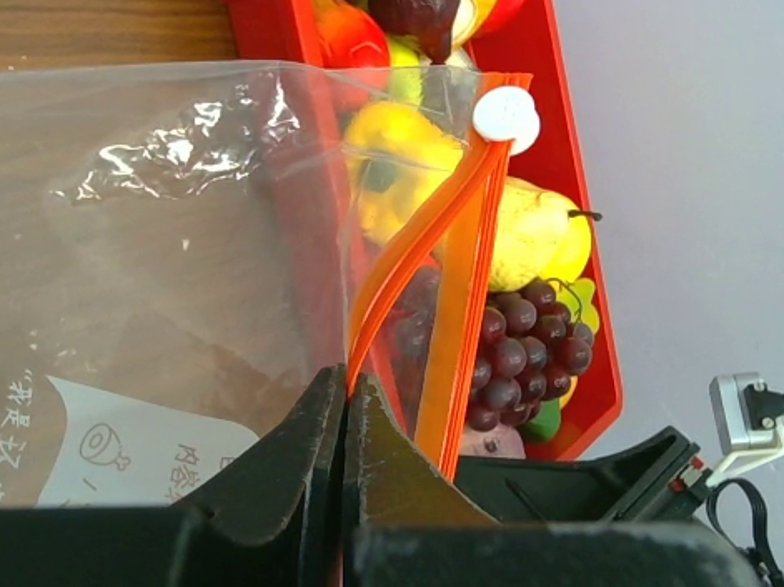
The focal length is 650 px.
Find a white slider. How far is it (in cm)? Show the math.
Location: (506, 120)
Edges: (484, 94), (533, 142)
Apparent size = sqrt((533 - 484)**2 + (142 - 94)**2) = 69 px
Actual size ~ 1.7 cm
Depth = focal length * actual size / apparent size = 650 * 1.7 / 69 = 16.0 cm
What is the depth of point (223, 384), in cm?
34.8
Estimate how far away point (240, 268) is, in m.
0.35
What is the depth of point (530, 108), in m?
0.17
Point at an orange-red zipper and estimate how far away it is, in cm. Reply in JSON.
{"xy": [413, 240], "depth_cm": 14.6}
